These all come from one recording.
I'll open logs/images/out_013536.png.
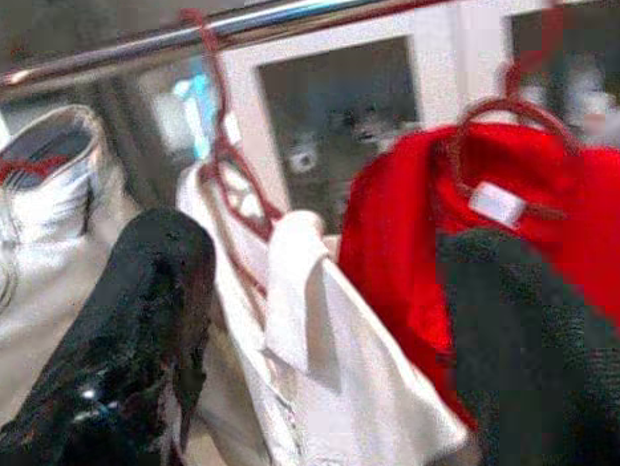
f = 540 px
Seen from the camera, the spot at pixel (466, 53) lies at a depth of 0.721 m.
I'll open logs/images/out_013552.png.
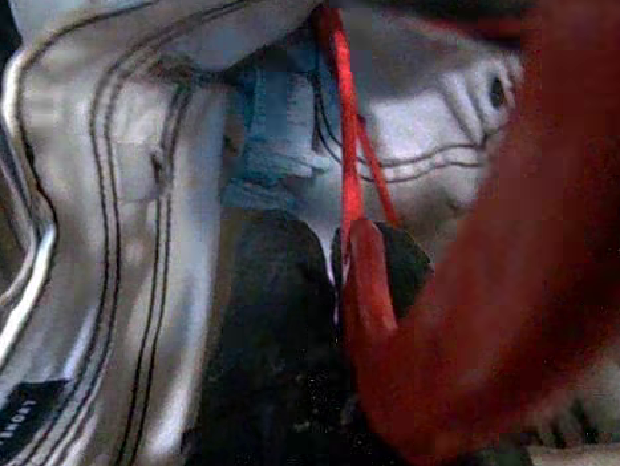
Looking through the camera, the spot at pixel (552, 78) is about 0.071 m away.
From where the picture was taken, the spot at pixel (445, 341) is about 0.071 m away.
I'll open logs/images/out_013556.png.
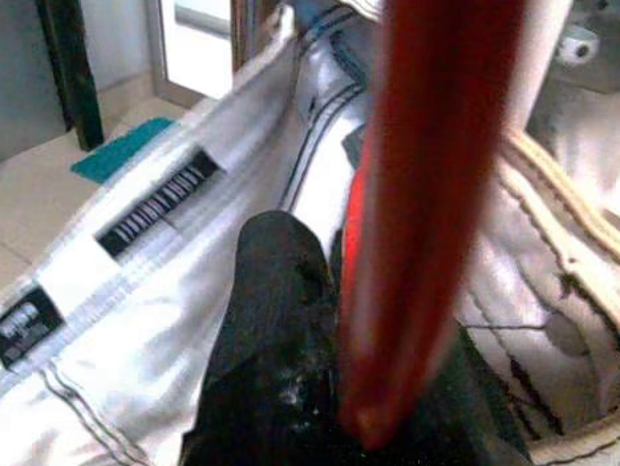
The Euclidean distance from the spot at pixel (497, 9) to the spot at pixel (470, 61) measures 0.006 m.
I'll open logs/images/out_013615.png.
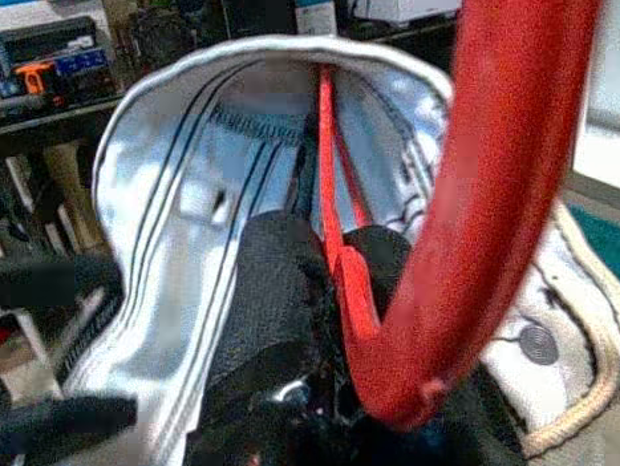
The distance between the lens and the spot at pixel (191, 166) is 0.150 m.
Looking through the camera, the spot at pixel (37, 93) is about 1.098 m away.
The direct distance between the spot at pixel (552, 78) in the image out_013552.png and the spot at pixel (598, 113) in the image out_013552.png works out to 0.008 m.
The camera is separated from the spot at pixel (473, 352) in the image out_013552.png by 0.069 m.
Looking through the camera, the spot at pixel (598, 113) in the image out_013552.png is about 0.066 m away.
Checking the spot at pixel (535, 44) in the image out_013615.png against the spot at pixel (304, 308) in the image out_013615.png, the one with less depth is the spot at pixel (535, 44) in the image out_013615.png.
